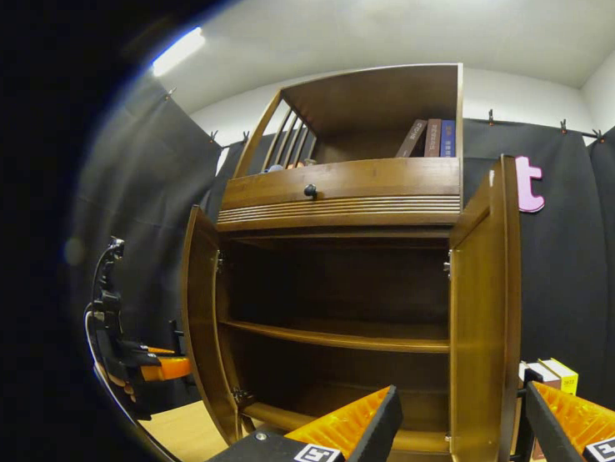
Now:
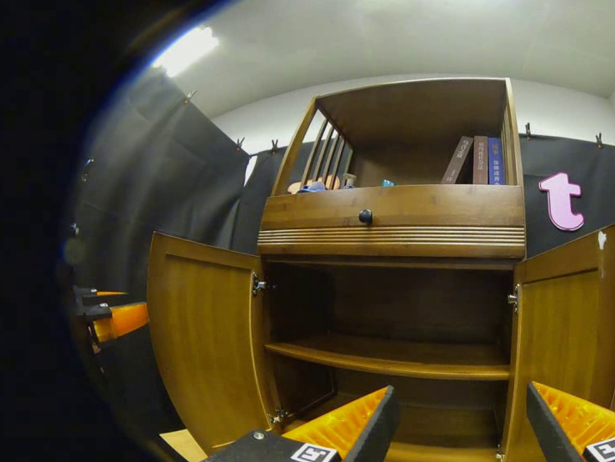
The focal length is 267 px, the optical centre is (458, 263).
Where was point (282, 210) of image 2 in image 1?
[240, 190]
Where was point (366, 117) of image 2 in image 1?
[328, 105]
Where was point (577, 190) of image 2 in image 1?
[537, 173]
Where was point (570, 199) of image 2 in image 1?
[530, 182]
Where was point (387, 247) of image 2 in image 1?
[329, 218]
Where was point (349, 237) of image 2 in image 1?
[296, 210]
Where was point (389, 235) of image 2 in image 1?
[332, 207]
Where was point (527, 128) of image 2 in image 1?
[489, 115]
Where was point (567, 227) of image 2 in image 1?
[526, 209]
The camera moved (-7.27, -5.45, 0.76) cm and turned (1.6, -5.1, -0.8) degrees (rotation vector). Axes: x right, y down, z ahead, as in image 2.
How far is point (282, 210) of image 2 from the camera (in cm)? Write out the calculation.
Same point in image 1: (240, 190)
Lens distortion: too large to triangulate
Estimated depth ≈ 50.7 cm
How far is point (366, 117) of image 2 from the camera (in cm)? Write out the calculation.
Same point in image 1: (328, 105)
Lens distortion: too large to triangulate
Estimated depth ≈ 79.1 cm
